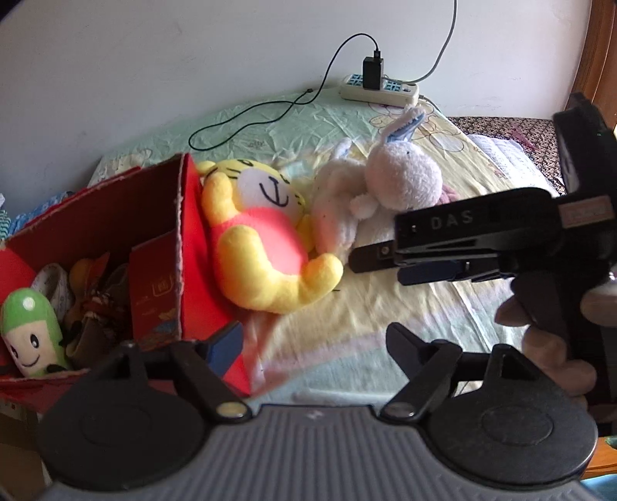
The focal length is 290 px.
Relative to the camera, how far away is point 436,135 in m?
0.46

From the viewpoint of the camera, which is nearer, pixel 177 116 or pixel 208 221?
pixel 208 221

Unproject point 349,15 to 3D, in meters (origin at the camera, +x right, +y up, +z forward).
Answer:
(0.068, 0.528, 0.460)

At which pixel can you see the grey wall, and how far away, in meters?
[154, 77], 0.448 meters

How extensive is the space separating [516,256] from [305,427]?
0.14 meters

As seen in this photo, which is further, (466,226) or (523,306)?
(523,306)

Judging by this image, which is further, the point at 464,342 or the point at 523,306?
the point at 464,342

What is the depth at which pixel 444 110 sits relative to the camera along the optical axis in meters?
0.73

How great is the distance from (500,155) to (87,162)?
106.5 cm

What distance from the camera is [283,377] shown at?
0.786ft

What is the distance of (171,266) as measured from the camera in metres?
0.26

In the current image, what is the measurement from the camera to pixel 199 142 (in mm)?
482

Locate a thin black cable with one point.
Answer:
(261, 119)

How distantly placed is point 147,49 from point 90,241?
0.44 metres

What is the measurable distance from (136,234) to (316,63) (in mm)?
532

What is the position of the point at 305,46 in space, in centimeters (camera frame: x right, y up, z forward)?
(-2.7, 45.9, 50.5)

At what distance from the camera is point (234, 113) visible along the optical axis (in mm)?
545

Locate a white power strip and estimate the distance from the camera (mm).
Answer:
(382,93), 514 mm

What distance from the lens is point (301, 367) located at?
24.5cm

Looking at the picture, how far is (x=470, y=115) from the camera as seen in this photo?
0.76m

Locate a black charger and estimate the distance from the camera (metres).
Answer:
(373, 72), 0.477 metres
